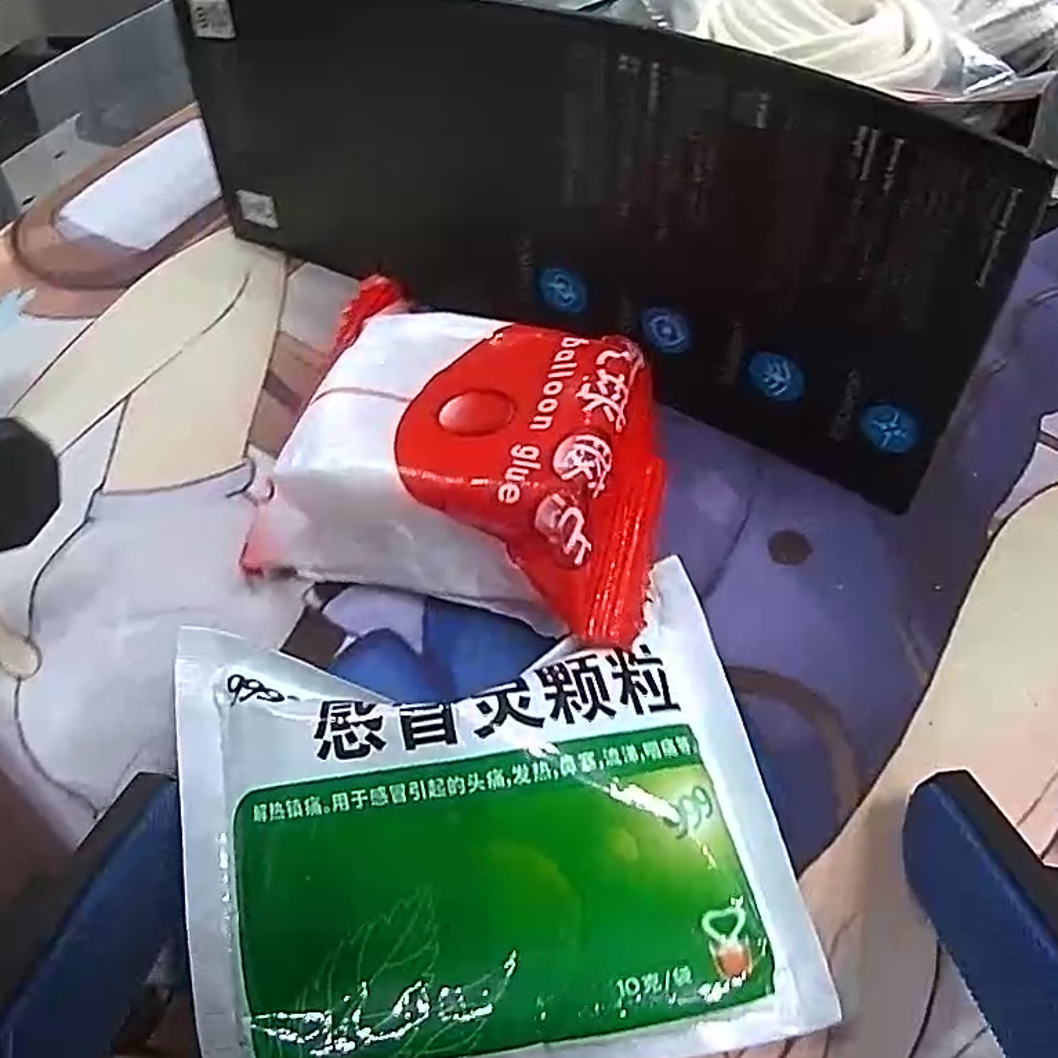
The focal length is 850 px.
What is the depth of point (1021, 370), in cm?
17.1
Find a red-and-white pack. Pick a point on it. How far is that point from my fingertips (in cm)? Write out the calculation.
Where the fingertips would meet: pixel (562, 783), depth ≈ 12.9 cm
Red-and-white pack: pixel (467, 478), depth ≈ 12.0 cm
Forward = object depth - fingertip depth = 12.0 - 12.9 = -0.9 cm
Right of the fingertips ≈ -1.4 cm
Down from the fingertips ≈ -4.7 cm
Straight-line distance = sqrt(forward^2 + right^2 + down^2) = sqrt((-0.9)^2 + (-1.4)^2 + (-4.7)^2) = 5.0 cm
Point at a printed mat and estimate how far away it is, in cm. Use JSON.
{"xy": [1040, 561], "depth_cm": 14.1}
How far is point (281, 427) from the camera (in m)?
0.160
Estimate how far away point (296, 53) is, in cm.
14.0
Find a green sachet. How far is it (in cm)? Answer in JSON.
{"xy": [502, 872], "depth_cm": 10.4}
